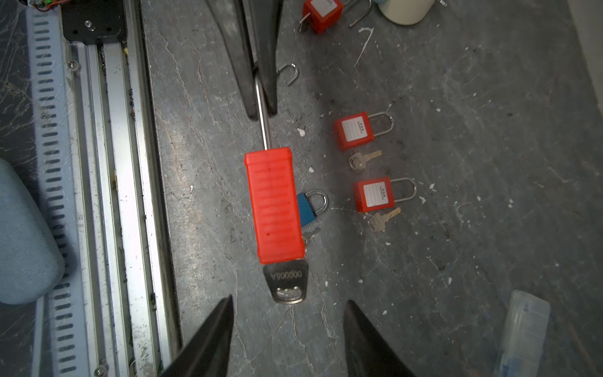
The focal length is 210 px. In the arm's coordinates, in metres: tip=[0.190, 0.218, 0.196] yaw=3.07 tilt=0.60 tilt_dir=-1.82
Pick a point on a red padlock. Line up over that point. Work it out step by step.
Red padlock: at (276, 205)
Where the gripper would land: (283, 298)
Offset right in the picture ≈ -0.005 m
Offset up in the picture ≈ 0.042 m
Picture right, in the arm's axes = (cos(yaw), sin(yaw)) = (cos(3.07), sin(3.07)) = (-0.997, 0.072)
Picture up, in the arm's axes = (-sin(yaw), cos(yaw)) = (-0.072, -0.997)
Move = offset right × picture right + offset up × picture up = -0.005 × (-0.997, 0.072) + 0.042 × (-0.072, -0.997) = (0.002, -0.042) m
New position = tip + move = (0.190, 0.218) + (0.002, -0.042) = (0.192, 0.176) m
Length of the move = √(0.002² + (-0.042)²) = 0.042 m
Lined up to begin with (within 0.02 m)? 0.042 ≥ 0.02, so no
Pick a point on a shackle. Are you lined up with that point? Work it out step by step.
Shackle: at (263, 120)
Where the gripper would land: (283, 298)
Offset right in the picture ≈ -0.011 m
Offset up in the picture ≈ 0.079 m
Picture right, in the arm's axes = (cos(yaw), sin(yaw)) = (cos(3.07), sin(3.07)) = (-0.997, 0.072)
Picture up, in the arm's axes = (-sin(yaw), cos(yaw)) = (-0.072, -0.997)
Move = offset right × picture right + offset up × picture up = -0.011 × (-0.997, 0.072) + 0.079 × (-0.072, -0.997) = (0.005, -0.080) m
New position = tip + move = (0.190, 0.218) + (0.005, -0.080) = (0.195, 0.138) m
Length of the move = √(0.005² + (-0.080)²) = 0.080 m
Lined up (within 0.02 m)? 0.080 ≥ 0.02, so no
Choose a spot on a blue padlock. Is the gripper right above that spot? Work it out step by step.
Blue padlock: at (306, 209)
Where the gripper would land: (283, 298)
Offset right in the picture ≈ 0.047 m
Offset up in the picture ≈ 0.045 m
Picture right, in the arm's axes = (cos(yaw), sin(yaw)) = (cos(3.07), sin(3.07)) = (-0.997, 0.072)
Picture up, in the arm's axes = (-sin(yaw), cos(yaw)) = (-0.072, -0.997)
Move = offset right × picture right + offset up × picture up = 0.047 × (-0.997, 0.072) + 0.045 × (-0.072, -0.997) = (-0.050, -0.041) m
New position = tip + move = (0.190, 0.218) + (-0.050, -0.041) = (0.140, 0.177) m
Length of the move = √((-0.050)² + (-0.041)²) = 0.065 m
Lined up (within 0.02 m)? 0.065 ≥ 0.02, so no
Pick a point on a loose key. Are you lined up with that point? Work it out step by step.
Loose key: at (361, 160)
Where the gripper would land: (283, 298)
Offset right in the picture ≈ 0.130 m
Offset up in the picture ≈ 0.111 m
Picture right, in the arm's axes = (cos(yaw), sin(yaw)) = (cos(3.07), sin(3.07)) = (-0.997, 0.072)
Picture up, in the arm's axes = (-sin(yaw), cos(yaw)) = (-0.072, -0.997)
Move = offset right × picture right + offset up × picture up = 0.130 × (-0.997, 0.072) + 0.111 × (-0.072, -0.997) = (-0.138, -0.101) m
New position = tip + move = (0.190, 0.218) + (-0.138, -0.101) = (0.052, 0.117) m
Length of the move = √((-0.138)² + (-0.101)²) = 0.171 m
Lined up (within 0.02 m)? 0.171 ≥ 0.02, so no
